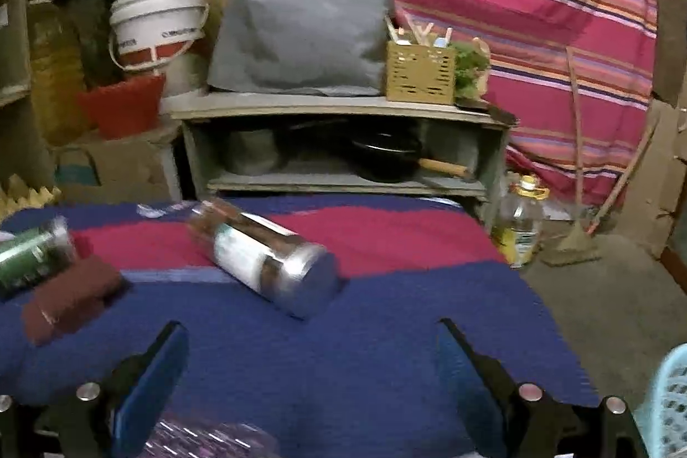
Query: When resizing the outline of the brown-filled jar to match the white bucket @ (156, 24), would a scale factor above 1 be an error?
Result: No.
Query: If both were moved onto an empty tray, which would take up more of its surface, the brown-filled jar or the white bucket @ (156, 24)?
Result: The white bucket.
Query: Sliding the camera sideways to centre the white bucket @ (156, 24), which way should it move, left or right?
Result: Left.
